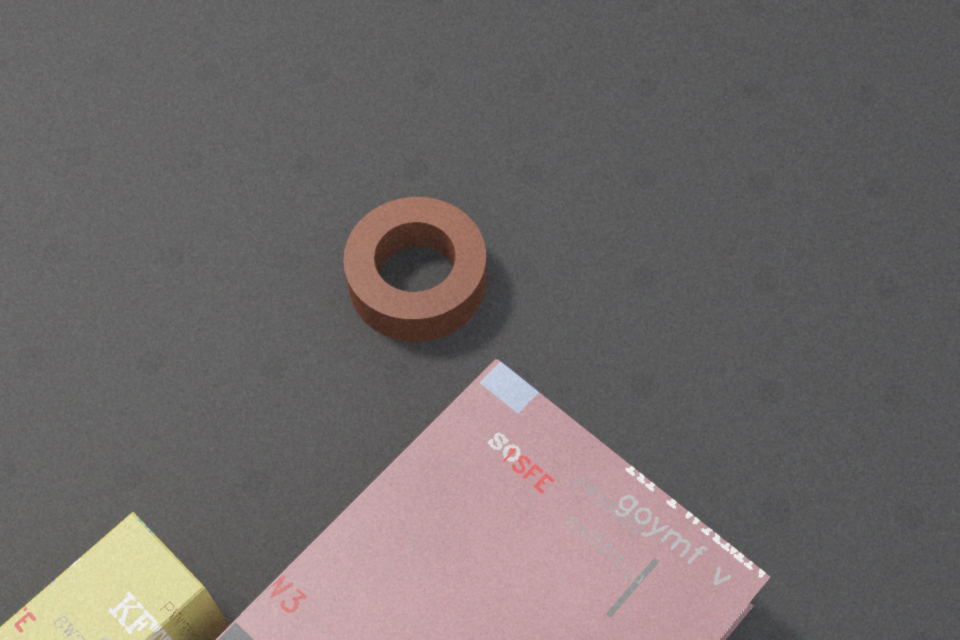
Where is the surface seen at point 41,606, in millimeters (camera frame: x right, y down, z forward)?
(-141, 92, 429)

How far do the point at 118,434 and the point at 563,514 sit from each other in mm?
176

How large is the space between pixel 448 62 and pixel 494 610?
26.0cm

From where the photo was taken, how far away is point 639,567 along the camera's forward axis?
1.456 ft

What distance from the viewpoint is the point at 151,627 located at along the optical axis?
0.425 metres

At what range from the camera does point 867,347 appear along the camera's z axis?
1.706 feet

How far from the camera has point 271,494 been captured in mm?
495

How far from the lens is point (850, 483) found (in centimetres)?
49.3

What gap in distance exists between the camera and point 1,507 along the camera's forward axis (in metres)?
0.494

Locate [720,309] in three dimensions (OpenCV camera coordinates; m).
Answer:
(0.096, -0.004, 0.529)

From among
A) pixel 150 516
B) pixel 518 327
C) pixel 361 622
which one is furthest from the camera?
pixel 518 327

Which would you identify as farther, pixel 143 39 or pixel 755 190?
pixel 143 39

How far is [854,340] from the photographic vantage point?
1.711 feet

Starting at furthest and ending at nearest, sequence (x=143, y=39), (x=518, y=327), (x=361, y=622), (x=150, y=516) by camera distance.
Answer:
(x=143, y=39) > (x=518, y=327) > (x=150, y=516) > (x=361, y=622)

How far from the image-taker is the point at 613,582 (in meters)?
0.441

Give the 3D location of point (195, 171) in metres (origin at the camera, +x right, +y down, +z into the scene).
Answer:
(-0.121, -0.063, 0.565)

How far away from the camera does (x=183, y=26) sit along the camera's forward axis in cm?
60.3

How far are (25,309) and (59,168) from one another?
6.9cm

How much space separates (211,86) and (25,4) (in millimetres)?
102

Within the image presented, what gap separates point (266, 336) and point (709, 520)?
0.186 m

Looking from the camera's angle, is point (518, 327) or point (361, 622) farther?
point (518, 327)

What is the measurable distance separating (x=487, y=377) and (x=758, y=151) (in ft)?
0.563
